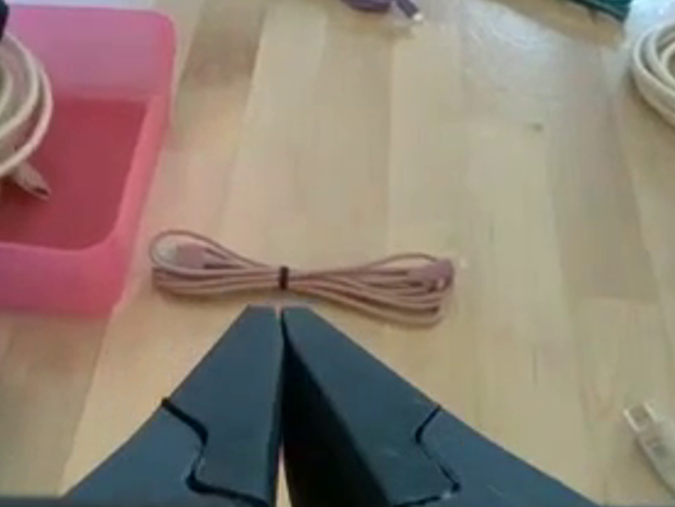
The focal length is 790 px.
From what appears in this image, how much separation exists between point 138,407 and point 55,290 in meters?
0.071

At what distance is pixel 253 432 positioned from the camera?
70 mm

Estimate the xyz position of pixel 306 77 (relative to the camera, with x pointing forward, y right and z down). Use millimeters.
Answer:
(539, -22, -120)

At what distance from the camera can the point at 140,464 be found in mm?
63

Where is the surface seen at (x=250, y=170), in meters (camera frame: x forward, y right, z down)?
(0.482, -0.054, -0.051)

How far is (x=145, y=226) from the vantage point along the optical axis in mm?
446

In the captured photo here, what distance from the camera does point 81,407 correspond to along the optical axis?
0.375m

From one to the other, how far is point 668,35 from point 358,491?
23.20 inches

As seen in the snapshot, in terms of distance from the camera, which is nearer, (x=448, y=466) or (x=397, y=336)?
(x=448, y=466)

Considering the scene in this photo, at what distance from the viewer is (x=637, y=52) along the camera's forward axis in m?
0.569

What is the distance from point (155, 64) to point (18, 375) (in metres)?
0.208

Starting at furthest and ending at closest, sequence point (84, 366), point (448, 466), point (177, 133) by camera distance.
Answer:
point (177, 133), point (84, 366), point (448, 466)

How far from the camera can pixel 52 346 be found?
1.288 feet

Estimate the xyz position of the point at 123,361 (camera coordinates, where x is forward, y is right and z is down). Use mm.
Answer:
(394, -109, 55)

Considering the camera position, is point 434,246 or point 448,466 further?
point 434,246

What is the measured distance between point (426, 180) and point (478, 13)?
0.177 meters

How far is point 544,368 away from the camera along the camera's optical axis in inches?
16.55

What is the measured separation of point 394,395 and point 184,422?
2.1 centimetres

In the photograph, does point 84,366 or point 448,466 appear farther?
point 84,366

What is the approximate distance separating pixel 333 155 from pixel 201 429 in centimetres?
43.3

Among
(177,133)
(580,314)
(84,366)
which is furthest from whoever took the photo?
(177,133)

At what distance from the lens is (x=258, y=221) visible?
18.03 inches

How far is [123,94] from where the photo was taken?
496mm
